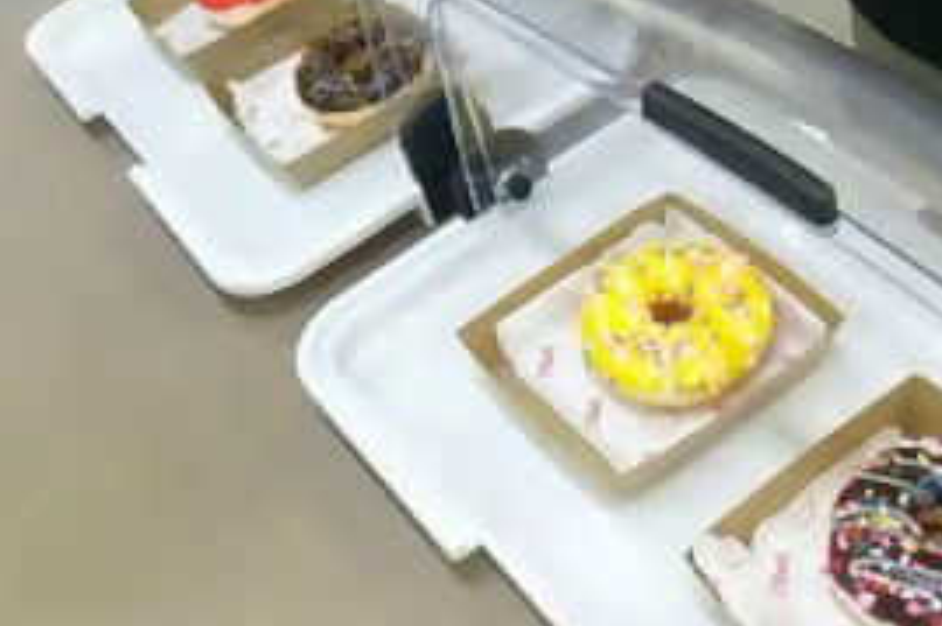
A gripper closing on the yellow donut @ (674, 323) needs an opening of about 93 millimetres.
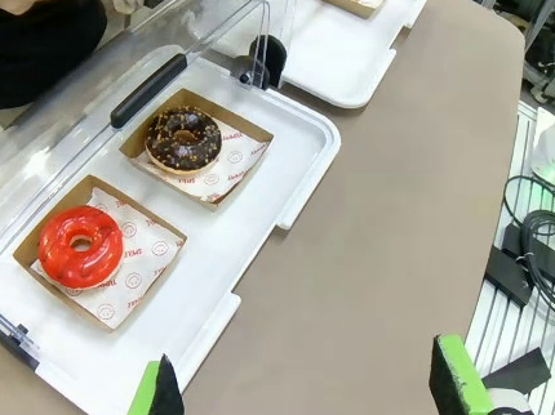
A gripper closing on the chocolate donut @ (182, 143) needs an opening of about 90 millimetres.
